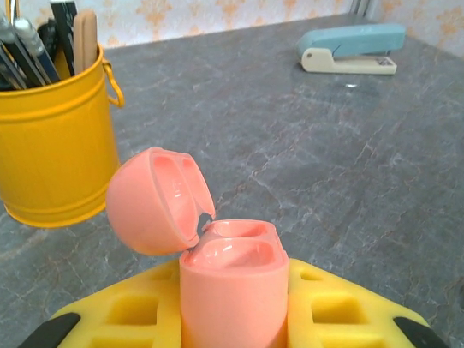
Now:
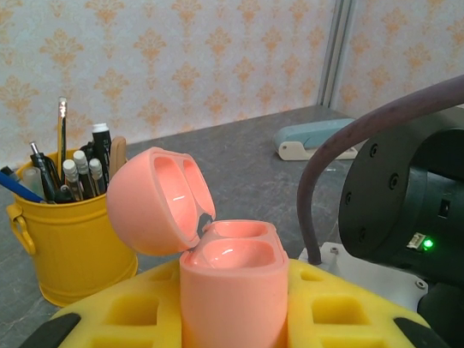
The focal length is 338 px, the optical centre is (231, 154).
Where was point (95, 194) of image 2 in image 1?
[44, 82]
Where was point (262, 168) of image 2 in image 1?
[280, 79]
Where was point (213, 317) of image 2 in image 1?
moved
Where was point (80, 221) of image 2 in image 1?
[28, 119]
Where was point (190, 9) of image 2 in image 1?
out of view
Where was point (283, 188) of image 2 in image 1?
[304, 102]
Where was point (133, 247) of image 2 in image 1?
on the gripper
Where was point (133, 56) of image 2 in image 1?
out of view
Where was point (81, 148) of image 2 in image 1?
[40, 27]
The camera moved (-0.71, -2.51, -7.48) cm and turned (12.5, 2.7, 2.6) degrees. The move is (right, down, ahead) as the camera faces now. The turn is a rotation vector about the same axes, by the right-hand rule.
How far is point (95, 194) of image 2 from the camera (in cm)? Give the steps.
Same point in image 1: (44, 82)
Lens distortion: small
Corrected for the turn = (44, 82) rotated by (-12.5, -2.7, -2.6) degrees = (25, 165)
Parallax in x = 25 - 95 = -70 px
Pixels from centre = 25 - 231 = -206 px
Depth = (focal length * move right - pixels from centre * move ahead) / parallax = (338 * (-0.71) - (-206) * (-7.48)) / (-70) = (-239.98 - 1540.88) / (-70) = -1780.86 / (-70) = 25.4 cm
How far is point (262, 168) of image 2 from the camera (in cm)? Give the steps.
Same point in image 1: (280, 79)
Lens distortion: small
Corrected for the turn = (280, 79) rotated by (-12.5, -2.7, -2.6) degrees = (261, 152)
Parallax in y = 152 - 168 = -16 px
Pixels from centre = 152 - 154 = -2 px
Depth = (focal length * move down - pixels from centre * move ahead) / parallax = (338 * (-2.51) - (-2) * (-7.48)) / (-16) = (-848.38 - 14.96) / (-16) = -863.34 / (-16) = 54.0 cm
